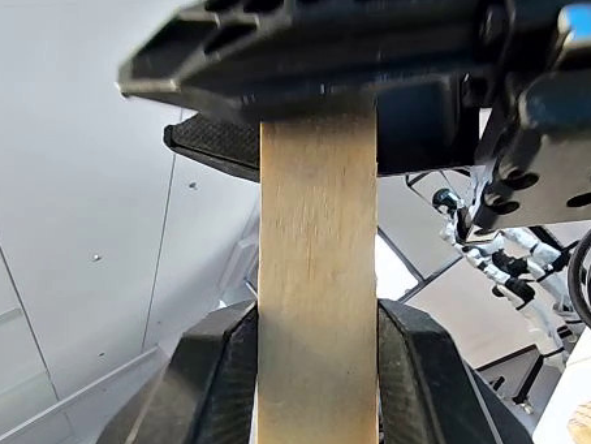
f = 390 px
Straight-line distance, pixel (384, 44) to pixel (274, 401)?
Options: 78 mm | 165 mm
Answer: 78 mm
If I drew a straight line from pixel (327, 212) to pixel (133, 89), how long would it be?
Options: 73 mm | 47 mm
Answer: 47 mm
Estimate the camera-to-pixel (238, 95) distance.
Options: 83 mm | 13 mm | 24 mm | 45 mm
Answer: 83 mm
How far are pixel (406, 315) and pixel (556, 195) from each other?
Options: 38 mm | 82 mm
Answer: 38 mm
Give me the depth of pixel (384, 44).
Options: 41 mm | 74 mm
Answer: 74 mm
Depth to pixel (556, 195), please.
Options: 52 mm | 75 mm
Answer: 75 mm
